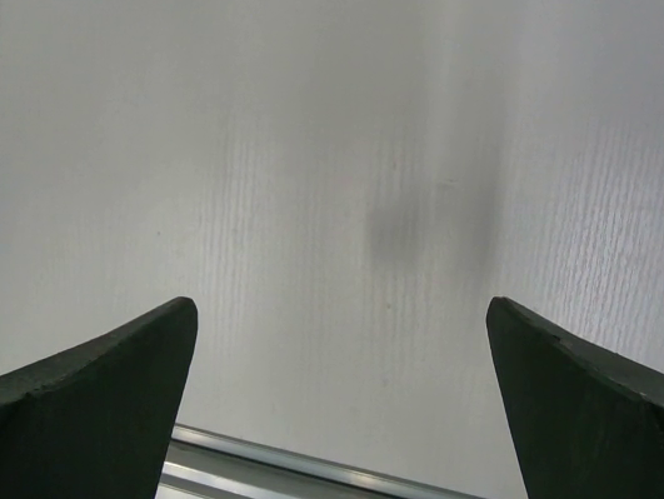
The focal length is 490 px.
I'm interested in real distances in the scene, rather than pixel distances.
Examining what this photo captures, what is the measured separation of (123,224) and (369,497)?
22.7cm

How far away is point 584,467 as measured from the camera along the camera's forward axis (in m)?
0.089

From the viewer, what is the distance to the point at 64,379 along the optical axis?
0.086 metres

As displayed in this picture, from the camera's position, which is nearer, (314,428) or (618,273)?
(618,273)

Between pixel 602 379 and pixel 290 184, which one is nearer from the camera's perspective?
pixel 602 379

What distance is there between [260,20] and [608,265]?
221 millimetres

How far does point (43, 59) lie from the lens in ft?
1.021

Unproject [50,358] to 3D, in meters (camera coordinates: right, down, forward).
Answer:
(-0.055, 0.021, 0.098)

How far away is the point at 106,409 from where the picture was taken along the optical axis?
0.096 m

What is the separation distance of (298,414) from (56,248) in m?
0.196

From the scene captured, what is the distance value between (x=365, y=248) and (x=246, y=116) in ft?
0.327

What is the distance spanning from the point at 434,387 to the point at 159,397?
0.182 metres

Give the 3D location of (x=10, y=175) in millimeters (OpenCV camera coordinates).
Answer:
(-217, -50, 335)

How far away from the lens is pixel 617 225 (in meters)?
0.228

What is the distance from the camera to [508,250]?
0.246 meters

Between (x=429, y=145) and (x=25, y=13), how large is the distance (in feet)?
0.881

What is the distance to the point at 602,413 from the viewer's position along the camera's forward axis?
82mm

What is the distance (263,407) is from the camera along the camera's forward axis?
30.6 cm

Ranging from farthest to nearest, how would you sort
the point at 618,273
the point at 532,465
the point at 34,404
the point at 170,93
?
1. the point at 170,93
2. the point at 618,273
3. the point at 532,465
4. the point at 34,404

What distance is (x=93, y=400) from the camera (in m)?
0.091

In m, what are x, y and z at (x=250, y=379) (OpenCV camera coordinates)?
(-0.050, 0.080, 0.305)

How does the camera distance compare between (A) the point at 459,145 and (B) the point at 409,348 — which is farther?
(B) the point at 409,348

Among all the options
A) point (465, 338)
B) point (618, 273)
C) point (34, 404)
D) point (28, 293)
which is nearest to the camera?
point (34, 404)
